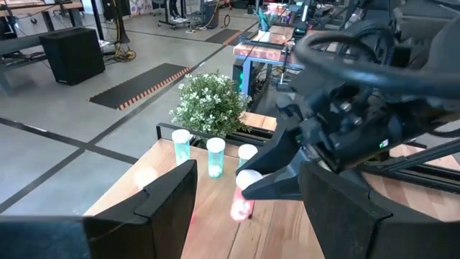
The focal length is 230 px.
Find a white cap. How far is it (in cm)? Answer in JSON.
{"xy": [216, 143], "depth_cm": 34.7}
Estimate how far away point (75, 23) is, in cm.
321.7
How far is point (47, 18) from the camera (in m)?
3.191
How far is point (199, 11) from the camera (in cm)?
534.5
